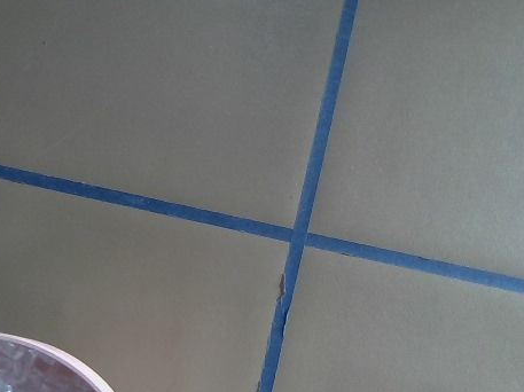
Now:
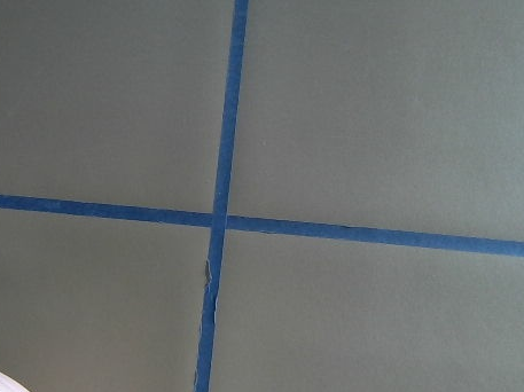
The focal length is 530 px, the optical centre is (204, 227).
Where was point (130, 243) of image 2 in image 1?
[208, 248]
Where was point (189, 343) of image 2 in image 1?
[256, 352]
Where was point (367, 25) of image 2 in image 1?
[466, 64]
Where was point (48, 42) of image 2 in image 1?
[150, 40]
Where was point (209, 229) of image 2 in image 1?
[288, 244]
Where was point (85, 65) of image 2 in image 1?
[184, 67]
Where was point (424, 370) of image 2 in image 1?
out of view
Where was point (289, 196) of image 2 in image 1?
[370, 221]
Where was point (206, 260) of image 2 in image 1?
[282, 274]
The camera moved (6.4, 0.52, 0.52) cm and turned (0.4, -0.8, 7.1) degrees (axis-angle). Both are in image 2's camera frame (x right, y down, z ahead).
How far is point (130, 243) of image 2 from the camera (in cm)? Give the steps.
Same point in image 1: (208, 248)
Lens distortion: small
With the camera's turn undone = (208, 248) rotated by (-0.4, 0.8, -7.1) degrees = (218, 251)
Shift in x = 218 - 130 = 88 px
Pixels from centre = 218 - 204 = 14 px
Depth = (focal length · move right - pixels from centre · move ahead) / shift = (530 · 6.4 - 14 · 0.52) / 88 = (3392 - 7.28) / 88 = 3384.72 / 88 = 38.5 cm
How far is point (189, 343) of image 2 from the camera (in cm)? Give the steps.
Same point in image 1: (256, 352)
Lens distortion: small
With the camera's turn undone = (256, 352) rotated by (-0.4, 0.8, -7.1) degrees = (279, 348)
Shift in x = 279 - 189 = 90 px
Pixels from centre = 279 - 204 = 75 px
Depth = (focal length · move right - pixels from centre · move ahead) / shift = (530 · 6.4 - 75 · 0.52) / 90 = (3392 - 39) / 90 = 3353 / 90 = 37.3 cm
